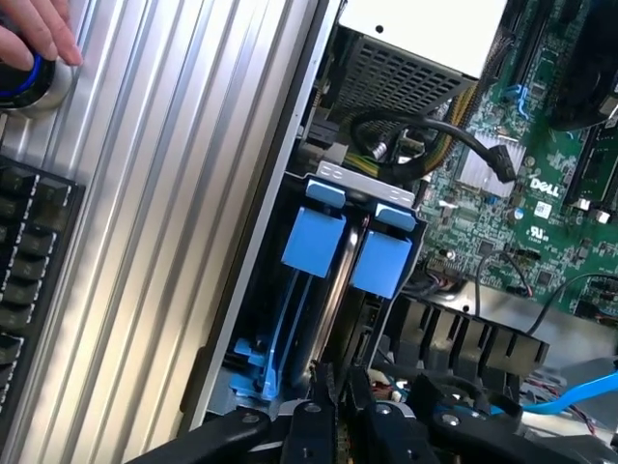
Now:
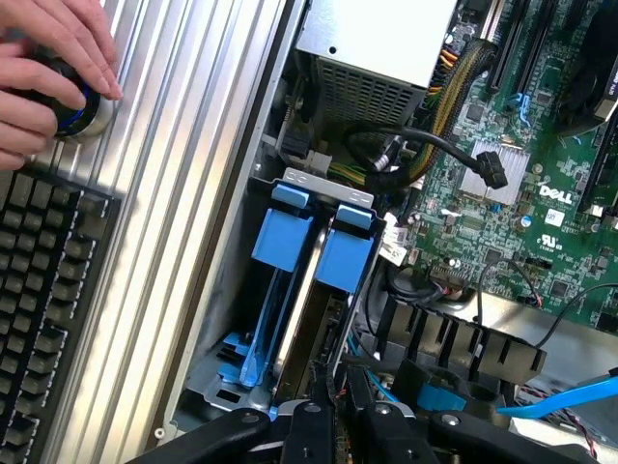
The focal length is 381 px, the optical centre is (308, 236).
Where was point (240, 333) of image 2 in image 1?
[250, 340]
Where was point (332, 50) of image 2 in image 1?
[379, 29]
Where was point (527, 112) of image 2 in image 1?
[523, 104]
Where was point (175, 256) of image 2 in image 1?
[151, 249]
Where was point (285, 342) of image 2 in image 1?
[313, 352]
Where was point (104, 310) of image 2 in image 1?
[68, 309]
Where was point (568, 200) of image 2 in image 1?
[555, 193]
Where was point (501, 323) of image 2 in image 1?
[489, 312]
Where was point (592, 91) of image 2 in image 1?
[595, 87]
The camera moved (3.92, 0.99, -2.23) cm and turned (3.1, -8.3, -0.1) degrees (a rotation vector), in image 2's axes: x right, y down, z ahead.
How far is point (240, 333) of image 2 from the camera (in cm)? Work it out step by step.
Match in image 1: (250, 340)
Lens distortion: small
Without the rotation = (250, 340) rotated by (-3.1, 8.3, 0.1) degrees = (305, 361)
Parallax in x = 305 - 240 = 65 px
Pixels from centre = 305 - 308 = -3 px
Depth = (focal length * move right - pixels from centre * move ahead) / parallax = (381 * 3.92 - (-3) * (-2.23)) / 65 = (1493.52 - 6.69) / 65 = 1486.83 / 65 = 22.9 cm
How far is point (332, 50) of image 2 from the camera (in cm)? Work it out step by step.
Match in image 1: (379, 29)
Lens distortion: small
Without the rotation = (379, 29) rotated by (-3.1, 8.3, 0.1) degrees = (436, 48)
Parallax in x = 436 - 332 = 104 px
Pixels from centre = 436 - 308 = 128 px
Depth = (focal length * move right - pixels from centre * move ahead) / parallax = (381 * 3.92 - 128 * (-2.23)) / 104 = (1493.52 - (-285.44)) / 104 = 1778.96 / 104 = 17.1 cm
